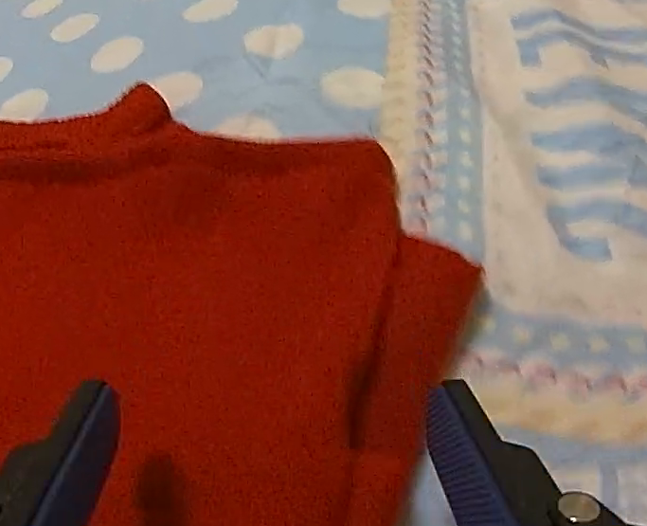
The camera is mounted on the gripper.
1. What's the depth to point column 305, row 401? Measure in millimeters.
161 millimeters
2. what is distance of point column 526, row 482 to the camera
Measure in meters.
0.08 meters
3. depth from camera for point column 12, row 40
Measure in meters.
0.32 meters
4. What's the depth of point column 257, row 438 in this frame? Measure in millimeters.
155 millimeters
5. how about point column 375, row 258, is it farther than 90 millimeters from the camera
yes
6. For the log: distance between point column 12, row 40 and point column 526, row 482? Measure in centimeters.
38 centimeters
